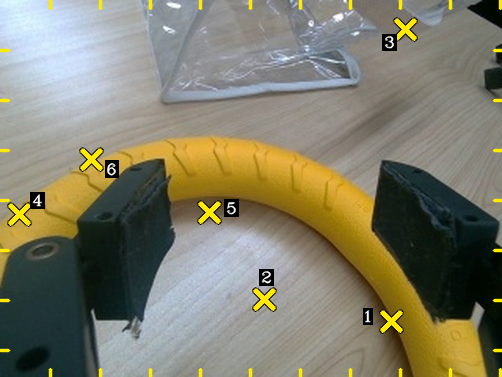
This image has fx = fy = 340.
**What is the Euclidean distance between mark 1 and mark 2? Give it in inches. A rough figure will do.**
3

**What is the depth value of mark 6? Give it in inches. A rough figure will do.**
10

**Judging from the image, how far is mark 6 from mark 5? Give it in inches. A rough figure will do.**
4

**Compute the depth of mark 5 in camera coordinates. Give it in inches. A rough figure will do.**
9

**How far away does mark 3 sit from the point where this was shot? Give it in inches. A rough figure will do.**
10

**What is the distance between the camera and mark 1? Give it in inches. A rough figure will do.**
9

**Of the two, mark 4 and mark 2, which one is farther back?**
mark 2

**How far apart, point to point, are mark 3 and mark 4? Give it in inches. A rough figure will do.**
11

